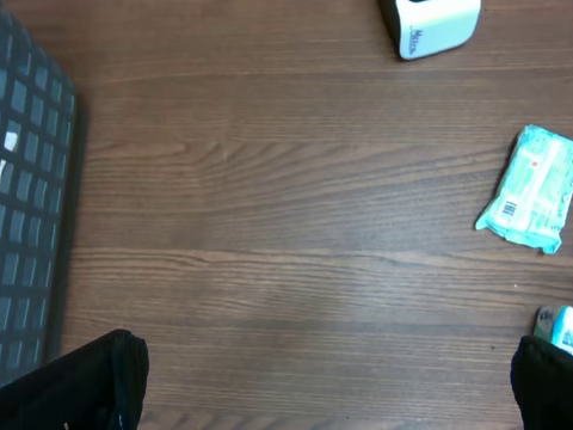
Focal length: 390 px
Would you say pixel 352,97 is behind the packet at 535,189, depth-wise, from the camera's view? Yep
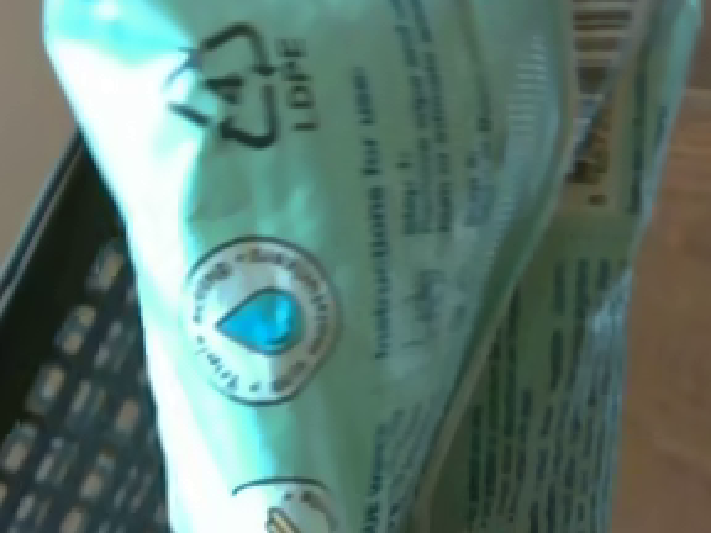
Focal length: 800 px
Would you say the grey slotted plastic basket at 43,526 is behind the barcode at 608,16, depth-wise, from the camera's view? Yep
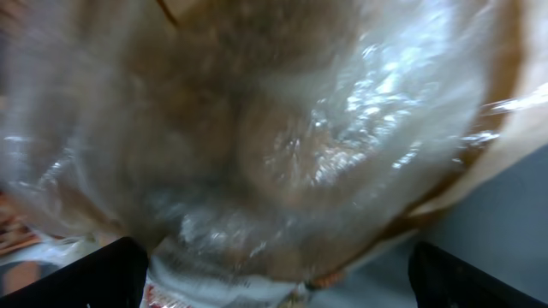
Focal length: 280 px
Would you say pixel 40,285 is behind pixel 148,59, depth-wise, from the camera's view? Nope
